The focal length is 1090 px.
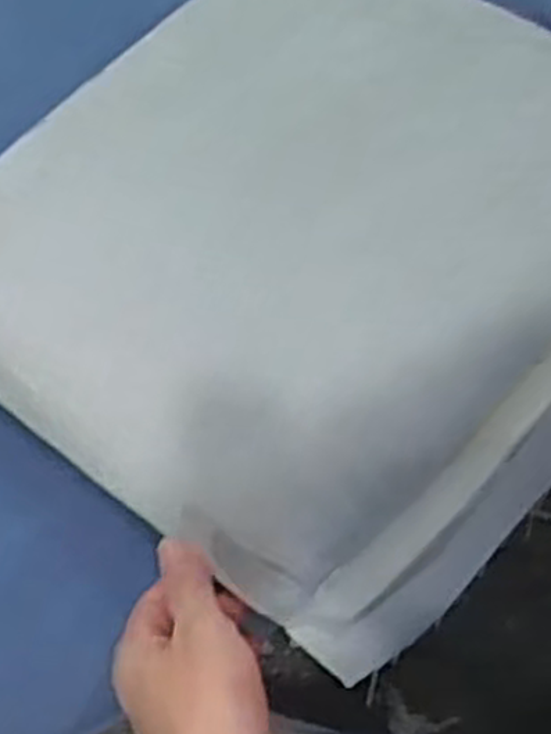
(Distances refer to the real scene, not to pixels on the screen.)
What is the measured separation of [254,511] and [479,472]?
14.4cm

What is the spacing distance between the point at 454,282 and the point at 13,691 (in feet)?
1.18

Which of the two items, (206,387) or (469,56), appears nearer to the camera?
(206,387)

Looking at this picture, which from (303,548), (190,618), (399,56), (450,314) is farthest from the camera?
(399,56)

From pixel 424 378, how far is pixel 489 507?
3.38 inches

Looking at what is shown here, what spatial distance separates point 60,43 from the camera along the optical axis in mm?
1372

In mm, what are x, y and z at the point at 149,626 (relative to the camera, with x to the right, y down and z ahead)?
(-64, 132, 547)

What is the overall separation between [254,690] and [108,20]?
106.4cm

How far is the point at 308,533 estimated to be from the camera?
1.918ft

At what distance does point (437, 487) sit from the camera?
2.058ft

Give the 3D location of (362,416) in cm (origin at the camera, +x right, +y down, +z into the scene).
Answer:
(5.0, 2.9, 62.2)

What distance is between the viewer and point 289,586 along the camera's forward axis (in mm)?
581

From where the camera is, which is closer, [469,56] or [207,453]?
[207,453]

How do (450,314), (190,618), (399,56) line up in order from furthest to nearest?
1. (399,56)
2. (450,314)
3. (190,618)

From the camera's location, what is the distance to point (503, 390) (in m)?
0.65

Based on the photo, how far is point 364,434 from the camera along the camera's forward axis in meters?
0.62

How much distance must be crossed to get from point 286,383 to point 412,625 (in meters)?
0.16

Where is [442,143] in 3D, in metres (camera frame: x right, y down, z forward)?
(0.105, -0.142, 0.702)

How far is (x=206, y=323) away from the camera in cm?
63.9

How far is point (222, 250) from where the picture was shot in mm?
663

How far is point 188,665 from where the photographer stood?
0.50 meters

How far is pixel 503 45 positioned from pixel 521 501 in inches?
11.71

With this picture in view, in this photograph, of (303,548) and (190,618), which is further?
(303,548)
